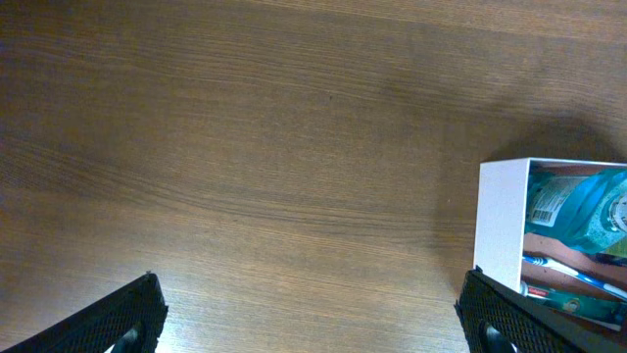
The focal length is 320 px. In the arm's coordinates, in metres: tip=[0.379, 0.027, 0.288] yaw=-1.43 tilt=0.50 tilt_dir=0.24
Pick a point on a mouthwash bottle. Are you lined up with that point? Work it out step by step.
Mouthwash bottle: at (575, 204)
Where the gripper would land: (326, 215)
Offset right in the picture ≈ 0.217 m
Offset up in the picture ≈ 0.020 m
Picture right, in the arm's axes = (cos(yaw), sin(yaw)) = (cos(-1.43), sin(-1.43)) = (0.140, -0.990)
Picture up, in the arm's axes = (-sin(yaw), cos(yaw)) = (0.990, 0.140)
Move = offset right × picture right + offset up × picture up = 0.217 × (0.140, -0.990) + 0.020 × (0.990, 0.140) = (0.050, -0.212) m
Goal = tip + move = (0.379, 0.027) + (0.050, -0.212) = (0.429, -0.185) m
Distance to move = √(0.050² + (-0.212)²) = 0.218 m
Lined up (within 0.02 m)? 0.218 ≥ 0.02, so no
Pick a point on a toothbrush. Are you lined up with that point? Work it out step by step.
Toothbrush: at (547, 263)
Where the gripper would land: (326, 215)
Offset right in the picture ≈ 0.260 m
Offset up in the picture ≈ -0.053 m
Picture right, in the arm's axes = (cos(yaw), sin(yaw)) = (cos(-1.43), sin(-1.43)) = (0.140, -0.990)
Picture up, in the arm's axes = (-sin(yaw), cos(yaw)) = (0.990, 0.140)
Move = offset right × picture right + offset up × picture up = 0.260 × (0.140, -0.990) + (-0.053) × (0.990, 0.140) = (-0.016, -0.265) m
Goal = tip + move = (0.379, 0.027) + (-0.016, -0.265) = (0.363, -0.238) m
Distance to move = √((-0.016)² + (-0.265)²) = 0.265 m
Lined up (within 0.02 m)? 0.265 ≥ 0.02, so no
